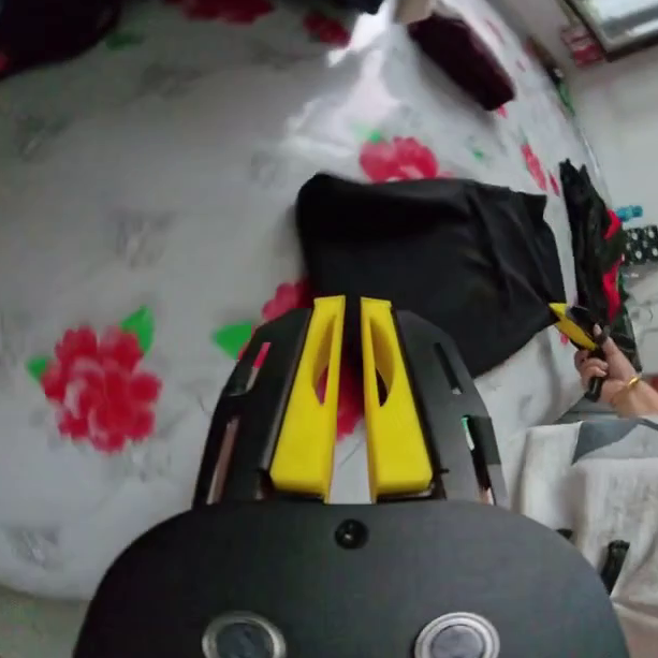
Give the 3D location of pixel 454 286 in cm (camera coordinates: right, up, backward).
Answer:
(17.0, 5.7, -38.2)

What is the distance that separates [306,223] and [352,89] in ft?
0.787

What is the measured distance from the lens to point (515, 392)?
1.569ft

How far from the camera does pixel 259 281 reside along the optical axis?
26.7 cm

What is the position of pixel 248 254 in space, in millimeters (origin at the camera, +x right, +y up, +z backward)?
(-73, 65, -263)

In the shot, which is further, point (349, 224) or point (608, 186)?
point (608, 186)

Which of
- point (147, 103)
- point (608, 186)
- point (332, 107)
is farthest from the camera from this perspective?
point (608, 186)

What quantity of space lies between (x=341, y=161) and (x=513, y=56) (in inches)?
57.51

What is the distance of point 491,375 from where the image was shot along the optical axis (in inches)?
17.28

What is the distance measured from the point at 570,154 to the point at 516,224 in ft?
3.976

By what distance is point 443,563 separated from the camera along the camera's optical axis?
0.142ft

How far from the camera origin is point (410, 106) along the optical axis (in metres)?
0.396

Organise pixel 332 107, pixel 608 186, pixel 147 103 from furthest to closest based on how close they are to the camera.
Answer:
pixel 608 186
pixel 332 107
pixel 147 103

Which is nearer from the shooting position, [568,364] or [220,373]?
[220,373]

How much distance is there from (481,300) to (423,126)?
0.981 ft

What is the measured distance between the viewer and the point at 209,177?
24.5cm

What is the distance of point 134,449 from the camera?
203mm

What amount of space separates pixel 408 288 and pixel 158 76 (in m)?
0.367

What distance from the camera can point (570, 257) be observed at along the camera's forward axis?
2.476 ft

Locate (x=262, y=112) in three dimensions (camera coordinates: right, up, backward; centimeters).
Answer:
(-7.8, 23.1, -27.1)

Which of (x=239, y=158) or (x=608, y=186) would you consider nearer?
(x=239, y=158)

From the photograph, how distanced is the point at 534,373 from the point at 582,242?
2.034 feet

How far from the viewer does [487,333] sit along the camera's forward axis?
0.416m
